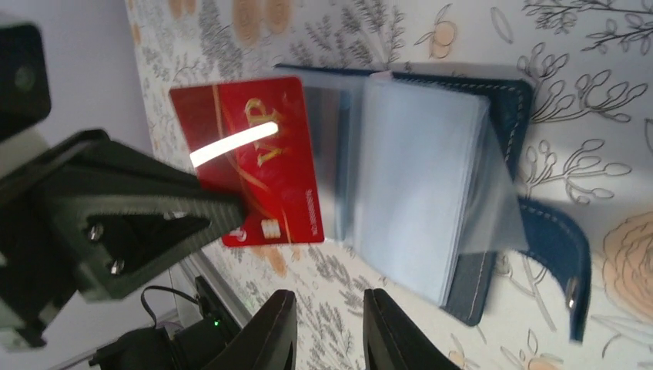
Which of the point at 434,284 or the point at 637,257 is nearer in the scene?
the point at 637,257

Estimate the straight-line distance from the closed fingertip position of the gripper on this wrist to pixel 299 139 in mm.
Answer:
71

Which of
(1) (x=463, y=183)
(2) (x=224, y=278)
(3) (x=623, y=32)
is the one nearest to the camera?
(3) (x=623, y=32)

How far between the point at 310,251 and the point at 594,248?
17.5cm

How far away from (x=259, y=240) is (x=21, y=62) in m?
0.123

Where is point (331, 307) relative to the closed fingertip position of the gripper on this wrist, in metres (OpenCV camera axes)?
(0.001, 0.055, 0.151)

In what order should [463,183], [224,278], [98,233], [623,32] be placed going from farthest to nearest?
[224,278] > [98,233] > [463,183] > [623,32]

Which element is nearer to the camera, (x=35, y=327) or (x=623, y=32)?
(x=623, y=32)

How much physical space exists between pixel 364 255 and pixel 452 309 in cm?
5.2

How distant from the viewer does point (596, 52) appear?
0.313 feet

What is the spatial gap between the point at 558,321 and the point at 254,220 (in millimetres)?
133

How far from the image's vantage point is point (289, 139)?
13.9cm

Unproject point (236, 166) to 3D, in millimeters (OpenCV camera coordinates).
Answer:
(-41, -10, 147)

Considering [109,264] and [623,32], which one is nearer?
[623,32]

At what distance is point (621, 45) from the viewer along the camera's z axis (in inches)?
3.59

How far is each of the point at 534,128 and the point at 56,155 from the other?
0.208 meters

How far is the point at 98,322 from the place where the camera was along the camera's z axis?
2.168 ft

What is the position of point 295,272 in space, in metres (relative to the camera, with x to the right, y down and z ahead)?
(-0.027, 0.070, 0.276)

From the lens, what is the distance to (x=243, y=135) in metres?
0.139

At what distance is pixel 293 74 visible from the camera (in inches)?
8.07

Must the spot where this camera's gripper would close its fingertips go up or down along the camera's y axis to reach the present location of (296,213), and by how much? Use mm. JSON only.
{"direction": "up", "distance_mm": 22}

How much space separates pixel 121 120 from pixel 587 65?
2.046 feet

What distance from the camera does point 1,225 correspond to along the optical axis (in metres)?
0.122

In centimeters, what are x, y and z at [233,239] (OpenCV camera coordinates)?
(-4.8, 2.6, 16.9)

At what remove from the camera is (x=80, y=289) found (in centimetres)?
15.9

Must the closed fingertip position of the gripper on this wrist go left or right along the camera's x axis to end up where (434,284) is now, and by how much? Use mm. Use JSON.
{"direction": "right", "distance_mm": 46}

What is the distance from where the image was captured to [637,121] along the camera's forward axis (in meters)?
0.092
